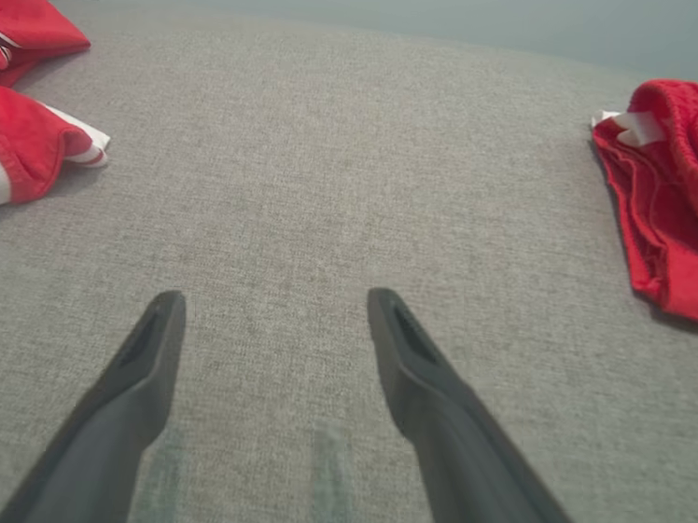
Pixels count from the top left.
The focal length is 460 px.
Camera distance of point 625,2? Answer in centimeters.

approximately 63.5 centimeters

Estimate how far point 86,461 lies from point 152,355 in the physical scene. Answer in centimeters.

approximately 2.1 centimeters

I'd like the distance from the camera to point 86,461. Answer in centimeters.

approximately 6.2 centimeters

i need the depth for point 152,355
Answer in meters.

approximately 0.080 meters

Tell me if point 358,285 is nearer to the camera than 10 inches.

yep

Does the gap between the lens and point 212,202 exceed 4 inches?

yep

